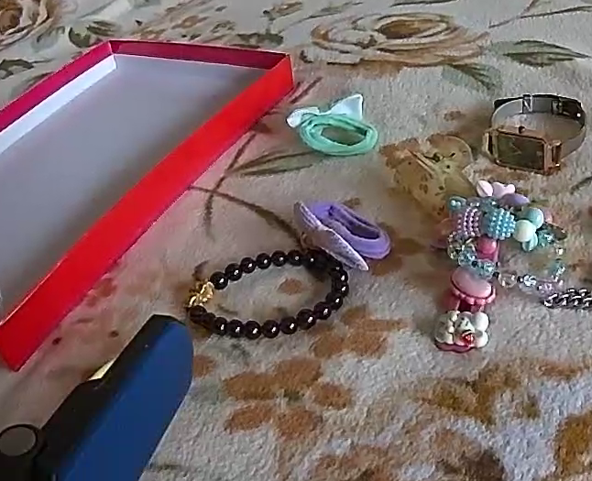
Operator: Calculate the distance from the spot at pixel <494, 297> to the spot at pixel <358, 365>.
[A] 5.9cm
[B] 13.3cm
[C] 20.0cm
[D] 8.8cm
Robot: A
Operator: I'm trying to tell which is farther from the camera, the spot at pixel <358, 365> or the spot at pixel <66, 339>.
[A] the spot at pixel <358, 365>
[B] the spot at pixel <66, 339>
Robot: B
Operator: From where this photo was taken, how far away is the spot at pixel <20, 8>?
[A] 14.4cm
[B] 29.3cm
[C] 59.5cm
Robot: C
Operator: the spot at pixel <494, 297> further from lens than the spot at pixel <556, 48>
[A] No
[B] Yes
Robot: A
